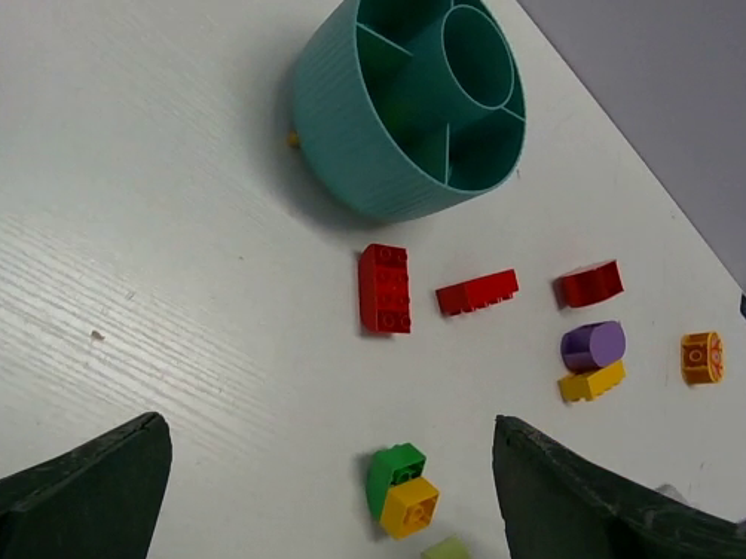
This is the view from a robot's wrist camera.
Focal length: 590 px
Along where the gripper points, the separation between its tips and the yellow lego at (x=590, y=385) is 0.24 m.
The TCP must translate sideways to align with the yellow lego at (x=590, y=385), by 0.22 m to the right.
